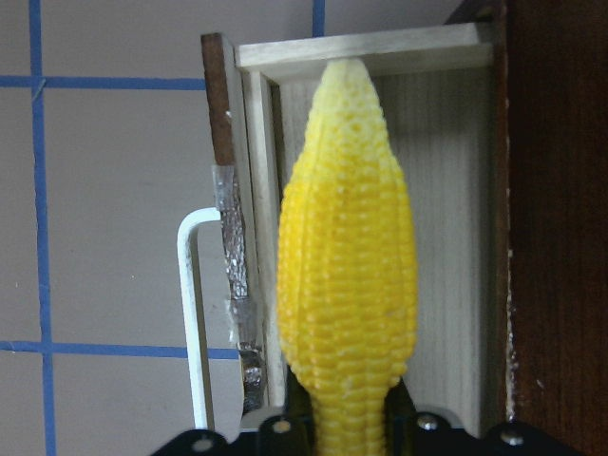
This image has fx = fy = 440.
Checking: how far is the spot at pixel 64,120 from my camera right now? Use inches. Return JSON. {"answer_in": 15.1}
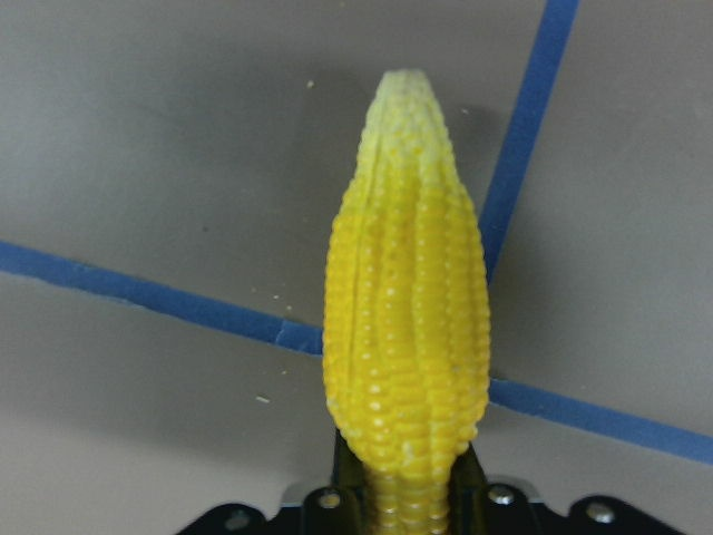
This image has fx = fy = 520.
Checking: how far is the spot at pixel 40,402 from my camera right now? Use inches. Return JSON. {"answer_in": 7.1}
